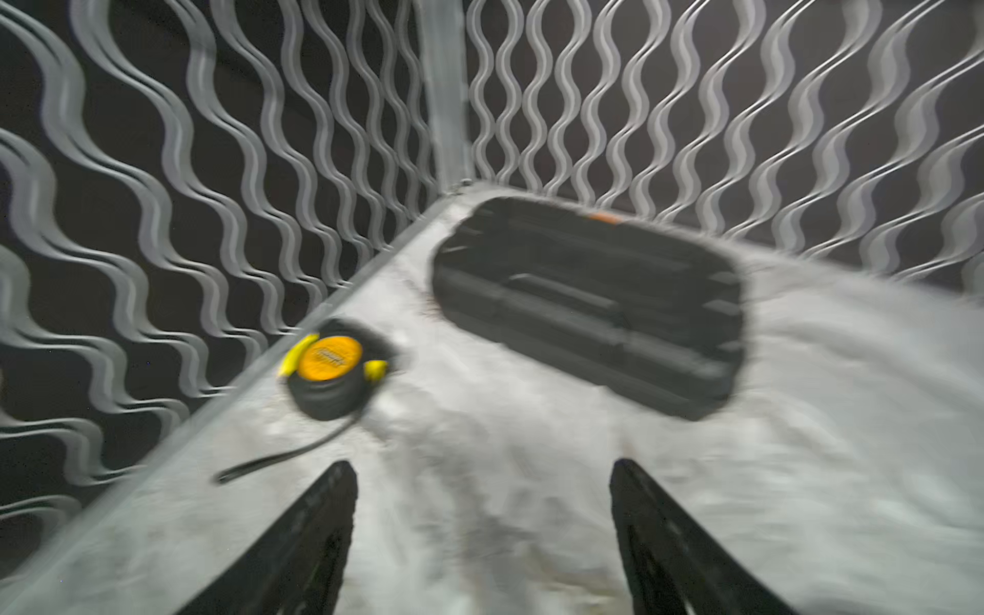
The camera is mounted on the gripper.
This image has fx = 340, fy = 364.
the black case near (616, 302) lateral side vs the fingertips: right
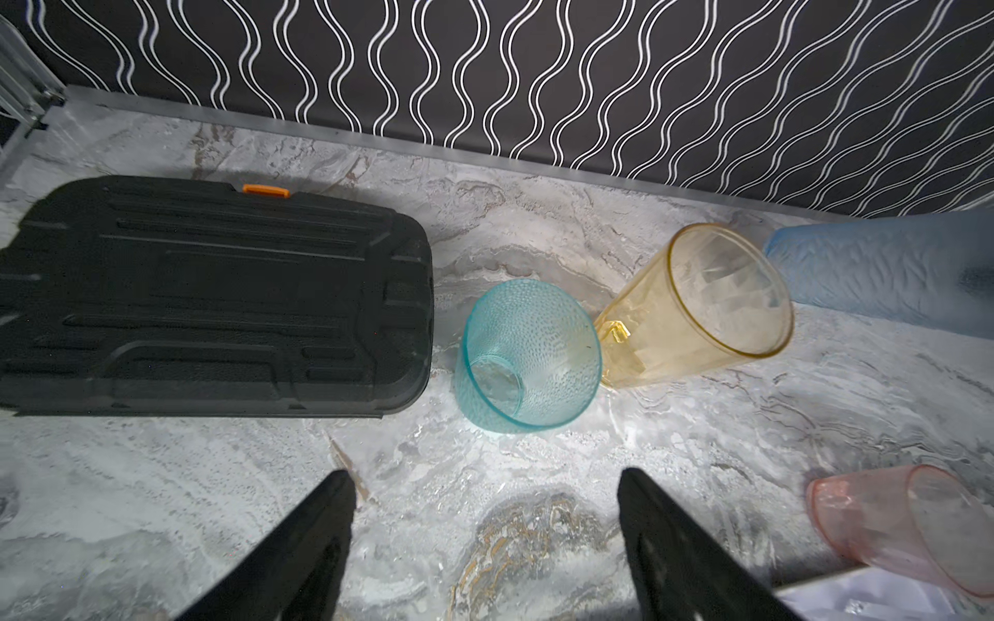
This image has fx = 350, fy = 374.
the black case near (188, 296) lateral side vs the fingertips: left
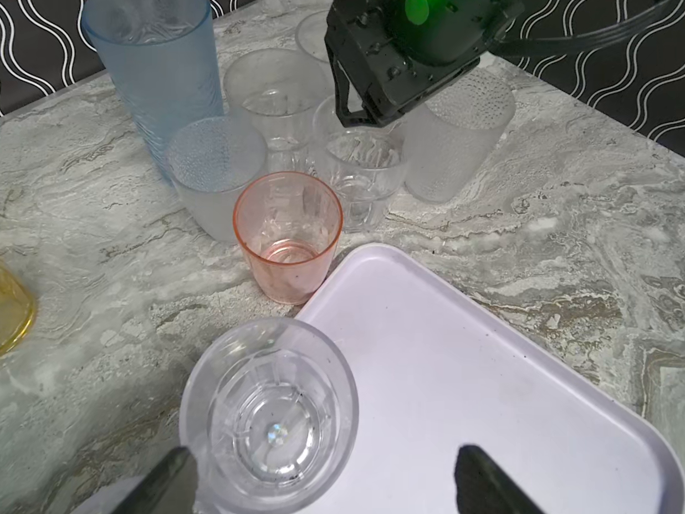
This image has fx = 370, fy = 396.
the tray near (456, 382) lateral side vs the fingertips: right
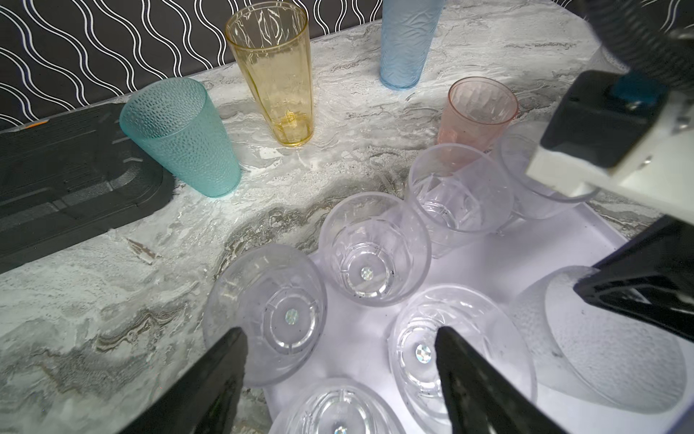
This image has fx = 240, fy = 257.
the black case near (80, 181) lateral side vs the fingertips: left
